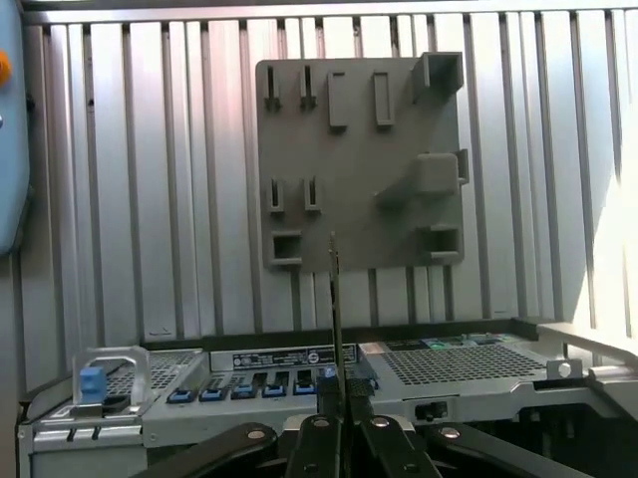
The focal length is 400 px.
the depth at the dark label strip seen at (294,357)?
roughly 38.5 centimetres
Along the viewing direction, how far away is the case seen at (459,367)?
roughly 29.4 centimetres
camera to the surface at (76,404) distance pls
roughly 23.7 centimetres
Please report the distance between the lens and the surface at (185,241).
roughly 40.0 centimetres
